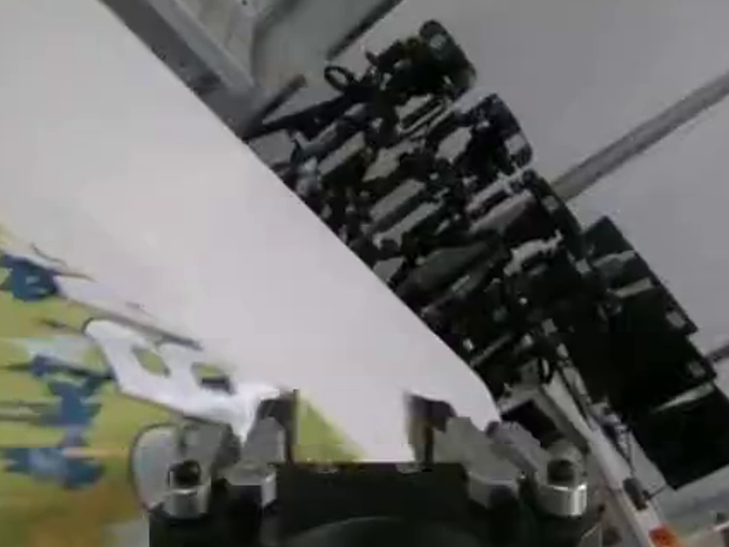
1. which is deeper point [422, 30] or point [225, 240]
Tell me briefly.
Point [422, 30], I'd say.
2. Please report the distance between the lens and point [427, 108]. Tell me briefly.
Looks like 108.4cm.
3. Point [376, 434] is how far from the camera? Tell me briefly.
Close to 46.5cm.
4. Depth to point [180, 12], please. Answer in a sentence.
I'd estimate 87.7cm.
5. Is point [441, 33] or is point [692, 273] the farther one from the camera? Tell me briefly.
Probably point [692, 273].
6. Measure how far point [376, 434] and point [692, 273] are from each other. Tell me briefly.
About 232.2cm apart.
